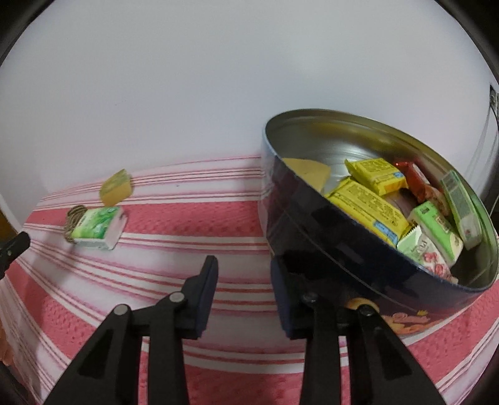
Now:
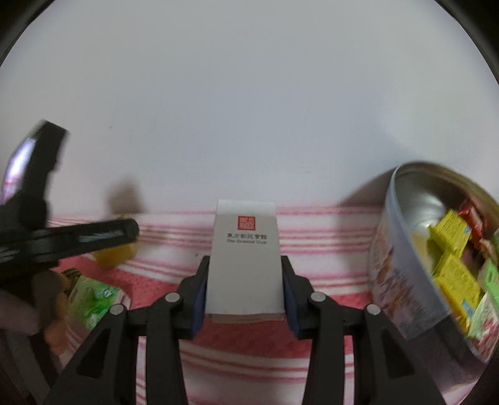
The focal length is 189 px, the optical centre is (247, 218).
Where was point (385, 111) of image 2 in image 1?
[326, 81]
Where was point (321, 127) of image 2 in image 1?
[273, 95]
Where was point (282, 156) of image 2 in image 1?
[245, 117]
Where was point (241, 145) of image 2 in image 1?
[215, 111]
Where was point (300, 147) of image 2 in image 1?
[259, 110]
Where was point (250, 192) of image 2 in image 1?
[223, 147]
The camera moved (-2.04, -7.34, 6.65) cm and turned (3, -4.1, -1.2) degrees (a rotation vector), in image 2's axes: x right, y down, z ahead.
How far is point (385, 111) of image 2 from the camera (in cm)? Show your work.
Match in image 1: (326, 81)
Lens distortion: too large to triangulate
Depth by eye ≈ 15.0 cm
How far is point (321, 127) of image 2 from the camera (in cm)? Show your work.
Match in image 1: (273, 95)
Lens distortion: too large to triangulate
Depth by eye ≈ 18.3 cm
